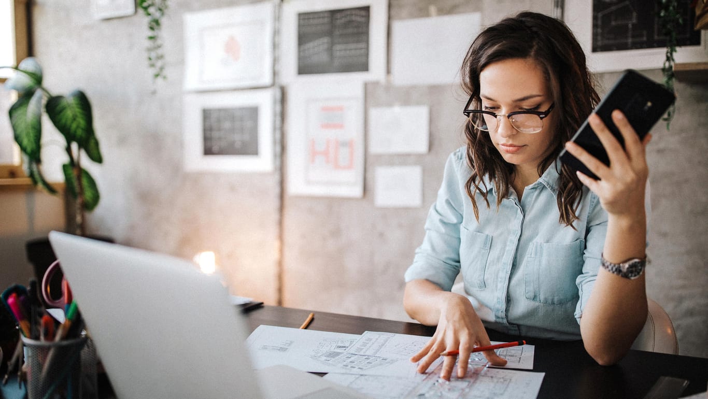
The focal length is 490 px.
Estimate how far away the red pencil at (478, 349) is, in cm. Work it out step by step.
Opposite edges: (442, 355), (525, 342)
Physical span parallel to the image plane ≈ 14.9 cm
Span in pixels = sqrt((525 - 442)^2 + (355 - 342)^2) = 84 px
Depth = focal length * physical span / span in pixels = 490 * 14.9 / 84 = 86.9 cm
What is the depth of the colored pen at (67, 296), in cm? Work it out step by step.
Opposite edges: (64, 278), (67, 310)
Physical span parallel to the image plane ≈ 5.1 cm
Span in pixels = sqrt((67 - 64)^2 + (310 - 278)^2) = 32 px
Depth = focal length * physical span / span in pixels = 490 * 5.1 / 32 = 78.1 cm
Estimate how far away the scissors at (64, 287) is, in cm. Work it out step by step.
Opposite edges: (50, 264), (65, 309)
Physical span parallel to the image plane ≈ 8.3 cm
Span in pixels = sqrt((65 - 50)^2 + (309 - 264)^2) = 47 px
Depth = focal length * physical span / span in pixels = 490 * 8.3 / 47 = 86.5 cm
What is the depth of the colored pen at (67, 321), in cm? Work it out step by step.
Opposite edges: (75, 302), (58, 341)
Physical span parallel to the image plane ≈ 5.8 cm
Span in pixels = sqrt((75 - 58)^2 + (341 - 302)^2) = 43 px
Depth = focal length * physical span / span in pixels = 490 * 5.8 / 43 = 66.1 cm
